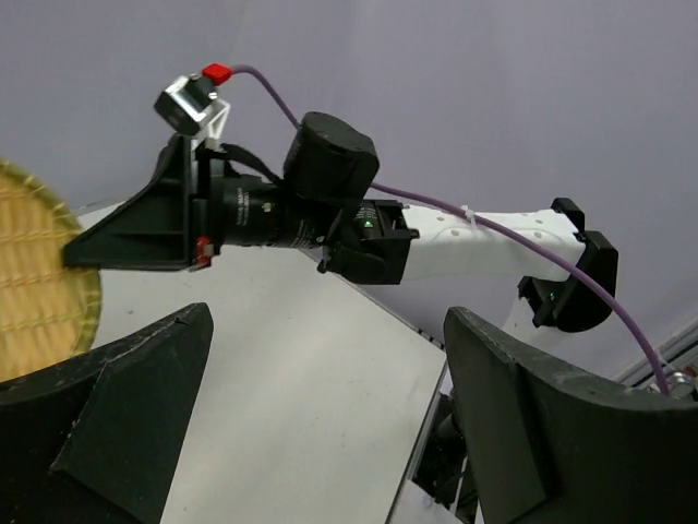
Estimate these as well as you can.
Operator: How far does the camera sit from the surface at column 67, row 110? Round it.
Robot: Approximately 66 centimeters
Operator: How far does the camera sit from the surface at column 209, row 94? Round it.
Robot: Approximately 34 centimeters
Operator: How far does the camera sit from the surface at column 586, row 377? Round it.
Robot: Approximately 8 centimeters
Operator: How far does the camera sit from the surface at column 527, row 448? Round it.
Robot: Approximately 8 centimeters
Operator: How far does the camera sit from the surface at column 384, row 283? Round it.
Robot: Approximately 41 centimeters
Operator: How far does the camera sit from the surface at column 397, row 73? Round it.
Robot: Approximately 78 centimeters
